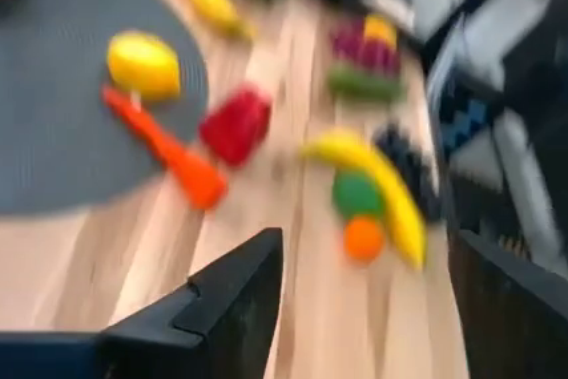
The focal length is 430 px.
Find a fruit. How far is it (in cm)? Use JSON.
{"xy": [141, 57], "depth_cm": 40.4}
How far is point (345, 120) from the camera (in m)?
0.586
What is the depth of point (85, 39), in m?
0.418
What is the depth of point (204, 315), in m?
0.063
